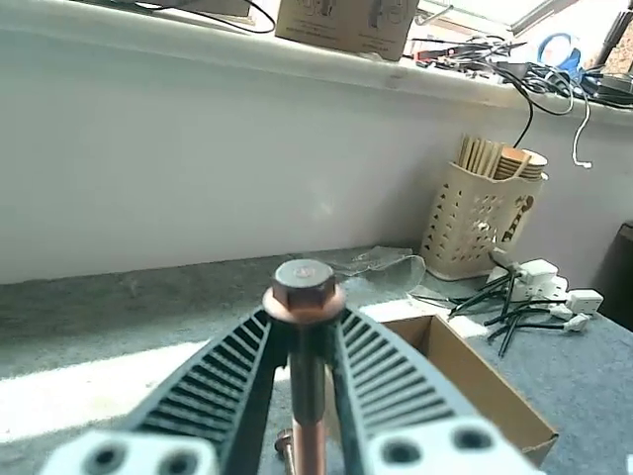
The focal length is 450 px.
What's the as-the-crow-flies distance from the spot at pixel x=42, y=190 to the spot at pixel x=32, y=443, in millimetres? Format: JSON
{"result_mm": 226}

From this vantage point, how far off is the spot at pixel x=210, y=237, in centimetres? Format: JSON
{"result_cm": 53.4}

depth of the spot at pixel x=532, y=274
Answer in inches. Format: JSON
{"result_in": 24.4}

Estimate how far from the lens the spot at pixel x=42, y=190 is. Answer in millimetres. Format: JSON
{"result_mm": 419}

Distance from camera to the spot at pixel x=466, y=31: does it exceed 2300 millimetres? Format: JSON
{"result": false}

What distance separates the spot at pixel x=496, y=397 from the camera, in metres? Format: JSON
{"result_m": 0.377}

